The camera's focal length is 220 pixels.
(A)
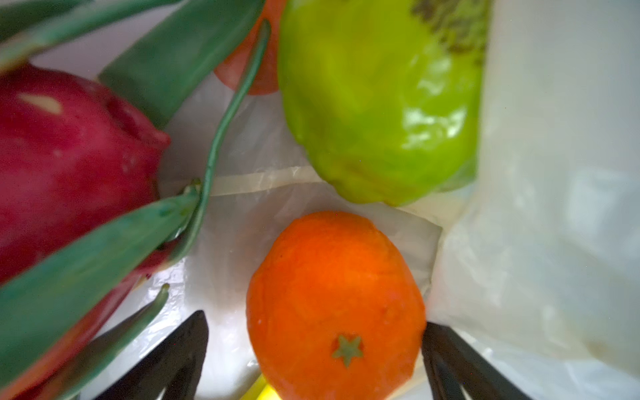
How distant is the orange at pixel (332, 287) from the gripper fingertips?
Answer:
About 1.0 inches.
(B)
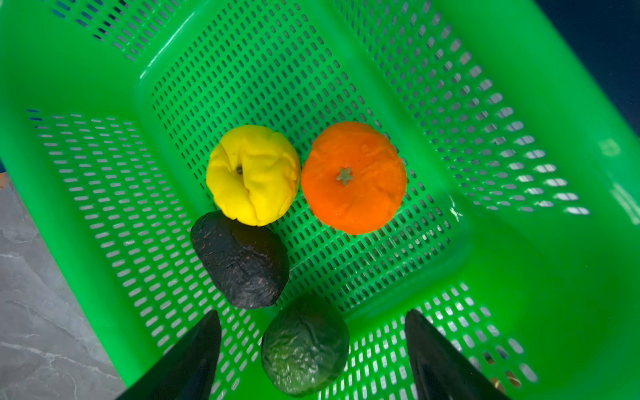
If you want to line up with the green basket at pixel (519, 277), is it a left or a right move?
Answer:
That's right.
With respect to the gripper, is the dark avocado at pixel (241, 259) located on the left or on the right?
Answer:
Should be left.
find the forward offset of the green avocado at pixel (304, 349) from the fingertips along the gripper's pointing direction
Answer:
Close to 1.2 inches.
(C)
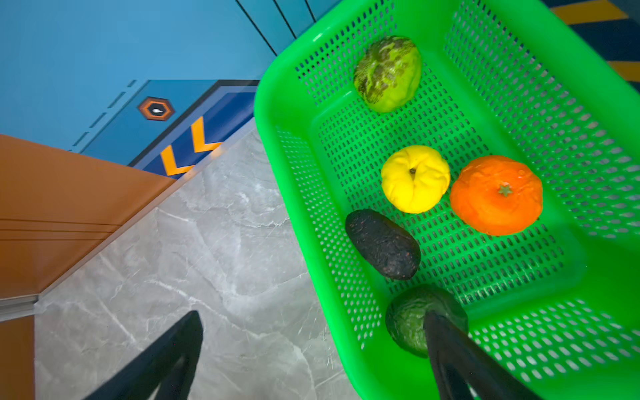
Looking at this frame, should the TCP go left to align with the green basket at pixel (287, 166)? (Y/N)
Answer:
Y.
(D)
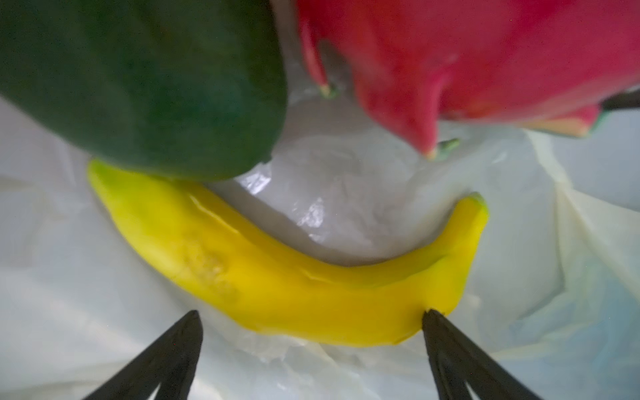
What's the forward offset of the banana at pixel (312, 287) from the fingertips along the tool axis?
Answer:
Approx. 0.3 inches.
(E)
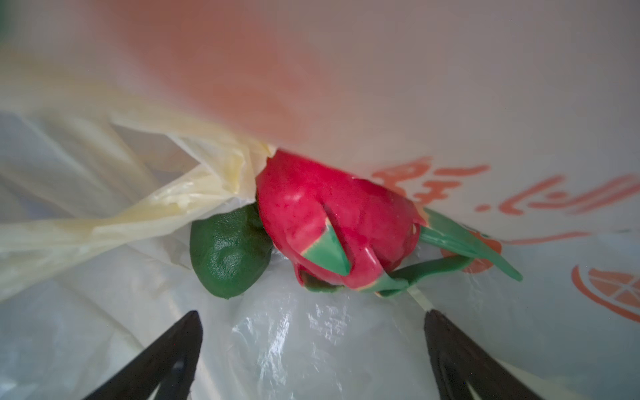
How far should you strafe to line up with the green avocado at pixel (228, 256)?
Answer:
From here, 2.3 inches left.
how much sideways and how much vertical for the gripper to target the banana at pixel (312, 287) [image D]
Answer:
Roughly 0.0 inches right and 0.4 inches up.
